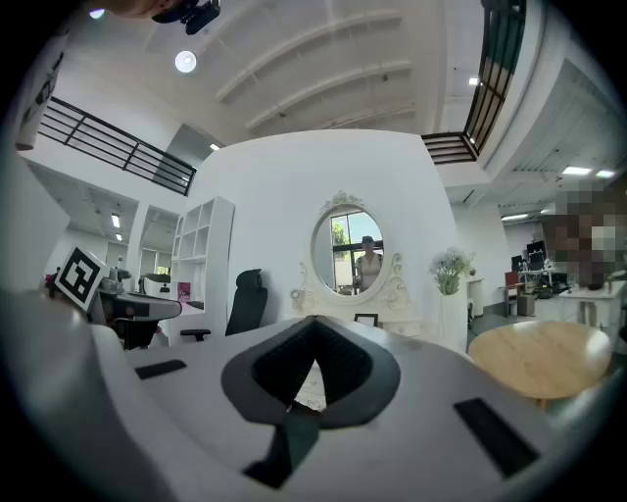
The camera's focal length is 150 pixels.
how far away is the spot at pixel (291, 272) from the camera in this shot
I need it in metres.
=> ~1.035 m
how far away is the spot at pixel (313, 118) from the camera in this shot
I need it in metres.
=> ~4.151 m
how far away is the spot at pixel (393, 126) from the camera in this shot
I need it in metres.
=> ~3.512 m
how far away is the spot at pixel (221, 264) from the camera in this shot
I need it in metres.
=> ~1.352 m
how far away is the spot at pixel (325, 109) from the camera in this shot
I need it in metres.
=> ~3.844 m
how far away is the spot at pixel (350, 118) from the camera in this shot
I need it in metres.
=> ~3.996 m
